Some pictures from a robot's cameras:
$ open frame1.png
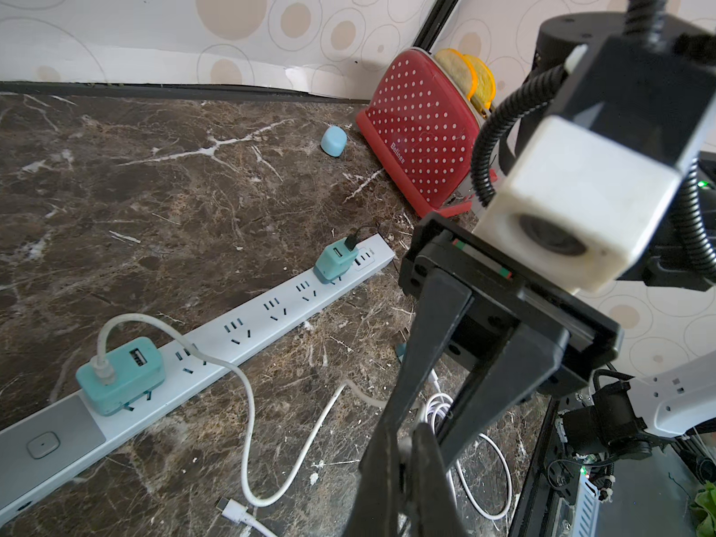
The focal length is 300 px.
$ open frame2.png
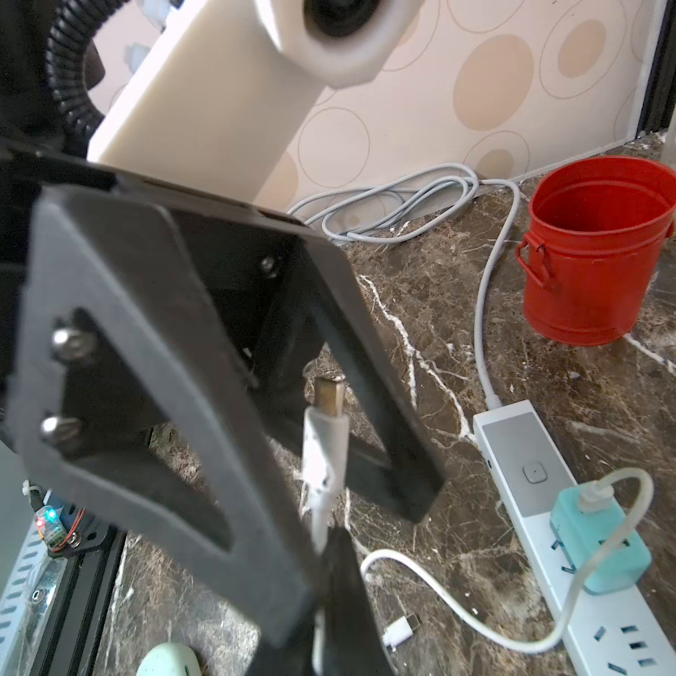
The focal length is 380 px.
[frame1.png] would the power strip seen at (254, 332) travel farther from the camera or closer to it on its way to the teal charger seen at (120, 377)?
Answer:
closer
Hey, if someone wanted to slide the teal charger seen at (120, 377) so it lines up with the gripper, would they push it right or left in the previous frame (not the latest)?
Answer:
right
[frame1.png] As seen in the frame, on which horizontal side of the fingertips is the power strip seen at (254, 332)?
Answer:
left
